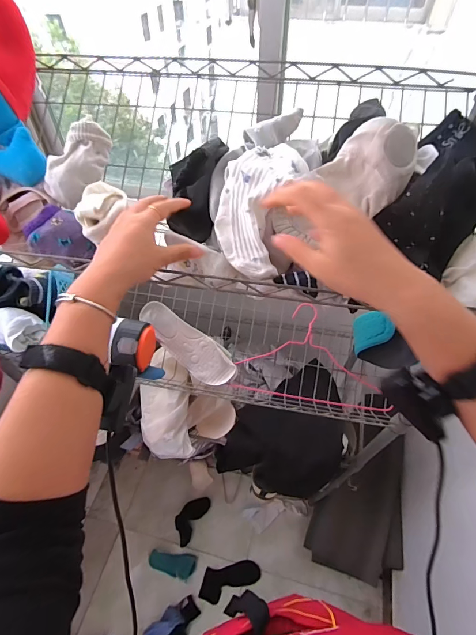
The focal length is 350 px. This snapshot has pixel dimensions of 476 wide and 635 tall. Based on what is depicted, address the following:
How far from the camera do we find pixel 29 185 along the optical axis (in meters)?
0.518

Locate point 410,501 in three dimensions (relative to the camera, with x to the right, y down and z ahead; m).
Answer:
(0.586, 0.627, 1.192)

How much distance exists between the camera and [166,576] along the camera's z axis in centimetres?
124.6

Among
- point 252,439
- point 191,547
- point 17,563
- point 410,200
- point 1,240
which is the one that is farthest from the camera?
point 191,547

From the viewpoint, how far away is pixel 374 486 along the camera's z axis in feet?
4.203

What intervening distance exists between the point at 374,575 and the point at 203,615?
591 mm

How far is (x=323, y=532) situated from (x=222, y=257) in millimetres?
1245

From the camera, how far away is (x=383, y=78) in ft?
1.666

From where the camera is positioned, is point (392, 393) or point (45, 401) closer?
point (45, 401)

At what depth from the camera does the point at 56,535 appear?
0.875 feet

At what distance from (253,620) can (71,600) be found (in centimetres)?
28.3

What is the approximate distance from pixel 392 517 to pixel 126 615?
989mm

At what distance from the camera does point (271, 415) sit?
899mm

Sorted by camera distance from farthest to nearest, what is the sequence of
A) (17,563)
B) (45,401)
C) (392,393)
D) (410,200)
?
(410,200), (392,393), (45,401), (17,563)

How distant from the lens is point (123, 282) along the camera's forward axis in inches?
14.50

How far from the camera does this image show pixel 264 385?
1.039 meters

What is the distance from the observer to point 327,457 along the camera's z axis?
0.861m

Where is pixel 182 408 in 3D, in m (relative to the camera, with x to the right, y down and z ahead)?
(-0.143, 0.235, 0.899)

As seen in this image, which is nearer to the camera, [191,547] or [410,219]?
[410,219]

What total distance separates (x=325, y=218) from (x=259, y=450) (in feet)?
2.495

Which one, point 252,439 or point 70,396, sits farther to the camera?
point 252,439

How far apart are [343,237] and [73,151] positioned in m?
0.418

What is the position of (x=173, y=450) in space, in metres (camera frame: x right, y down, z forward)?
(-0.156, 0.322, 0.847)
